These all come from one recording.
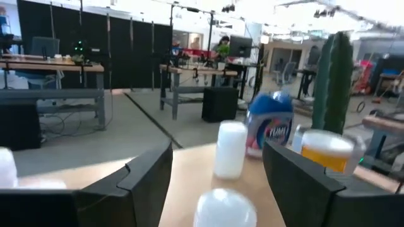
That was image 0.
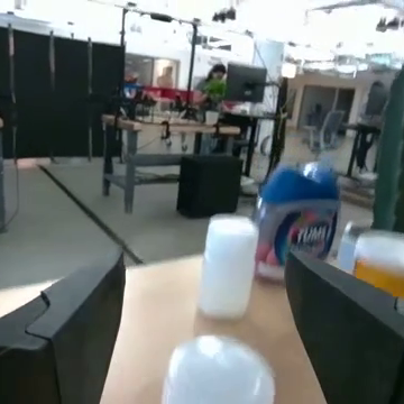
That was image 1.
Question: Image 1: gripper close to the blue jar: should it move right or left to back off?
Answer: left

